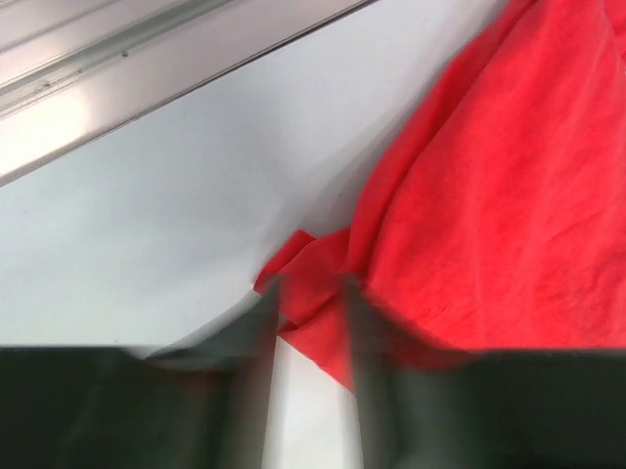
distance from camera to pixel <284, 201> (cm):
17.4
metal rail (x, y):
<117, 78>
